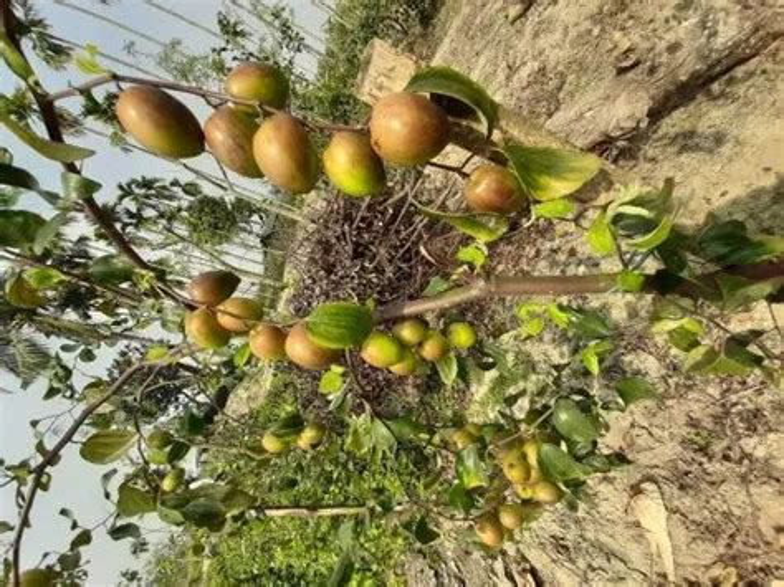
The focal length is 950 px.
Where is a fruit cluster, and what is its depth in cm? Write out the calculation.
Pixel: (295, 146)
Endpoints: (116, 106), (516, 179)
Size in the image = sqrt((516 - 116)^2 + (179 - 106)^2) = 407 px
Physical size: about 14.5 cm
Distance = focal length * physical size / size in the image = 950 * 14.5 / 407 = 33.8 cm
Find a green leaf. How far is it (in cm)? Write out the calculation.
Pixel: (551, 169)
Endpoints: (510, 164), (597, 172)
Size in the image = sqrt((597 - 510)^2 + (172 - 164)^2) = 87 px
Physical size: about 3.2 cm
Distance = focal length * physical size / size in the image = 950 * 3.2 / 87 = 34.9 cm
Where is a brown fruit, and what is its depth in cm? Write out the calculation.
Pixel: (159, 123)
Endpoints: (119, 95), (200, 151)
Size in the image = sqrt((200 - 119)^2 + (151 - 95)^2) = 98 px
Physical size: about 3.5 cm
Distance = focal length * physical size / size in the image = 950 * 3.5 / 98 = 33.9 cm
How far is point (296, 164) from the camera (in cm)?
33.3
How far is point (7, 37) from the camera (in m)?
0.334
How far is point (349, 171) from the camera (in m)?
0.342
